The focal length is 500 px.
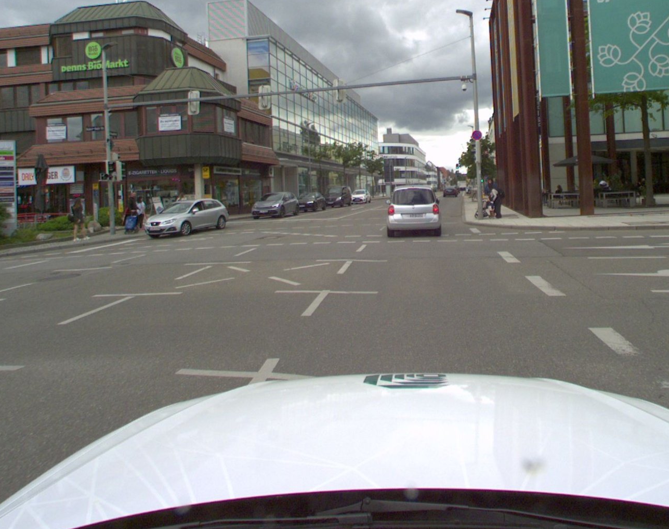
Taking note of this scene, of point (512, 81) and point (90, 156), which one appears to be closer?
point (512, 81)

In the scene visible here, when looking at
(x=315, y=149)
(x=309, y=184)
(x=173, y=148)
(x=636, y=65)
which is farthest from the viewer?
(x=309, y=184)

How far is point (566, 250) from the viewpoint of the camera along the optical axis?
34.0 ft

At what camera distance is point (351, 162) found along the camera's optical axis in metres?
71.2

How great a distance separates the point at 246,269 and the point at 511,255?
541 cm

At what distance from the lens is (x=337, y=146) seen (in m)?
51.8

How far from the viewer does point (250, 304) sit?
7.16 m

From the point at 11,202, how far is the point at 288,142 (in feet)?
111

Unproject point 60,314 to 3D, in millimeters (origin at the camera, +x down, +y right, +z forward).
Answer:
(603, -3599, 7469)

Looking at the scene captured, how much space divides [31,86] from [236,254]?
116ft

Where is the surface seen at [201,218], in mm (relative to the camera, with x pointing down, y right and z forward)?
(-2012, -5428, 22059)

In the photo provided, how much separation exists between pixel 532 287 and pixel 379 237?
8.08 metres

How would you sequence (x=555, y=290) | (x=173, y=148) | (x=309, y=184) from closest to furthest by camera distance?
(x=555, y=290), (x=173, y=148), (x=309, y=184)

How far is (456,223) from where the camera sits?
19203mm

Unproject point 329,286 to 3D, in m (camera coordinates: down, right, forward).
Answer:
(0.31, -0.03, 7.97)

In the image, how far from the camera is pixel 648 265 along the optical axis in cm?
833

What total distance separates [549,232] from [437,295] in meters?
8.90

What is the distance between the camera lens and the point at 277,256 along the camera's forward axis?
11962mm

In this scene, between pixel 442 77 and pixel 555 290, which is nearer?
pixel 555 290

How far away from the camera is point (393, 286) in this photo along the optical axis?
25.2 feet

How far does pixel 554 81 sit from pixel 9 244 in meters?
22.2

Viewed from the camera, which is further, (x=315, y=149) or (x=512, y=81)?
(x=315, y=149)

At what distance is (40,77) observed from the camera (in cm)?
3862
